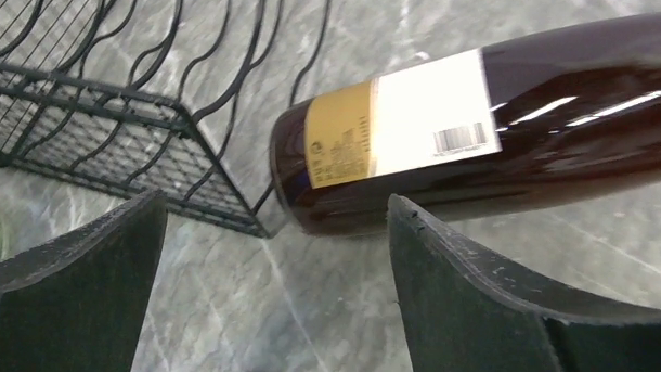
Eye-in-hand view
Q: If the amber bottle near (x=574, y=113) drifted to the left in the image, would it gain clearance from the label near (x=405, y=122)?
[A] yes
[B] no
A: [B] no
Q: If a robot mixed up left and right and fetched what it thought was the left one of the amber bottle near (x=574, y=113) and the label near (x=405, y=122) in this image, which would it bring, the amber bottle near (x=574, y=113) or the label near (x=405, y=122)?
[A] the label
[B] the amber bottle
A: [B] the amber bottle
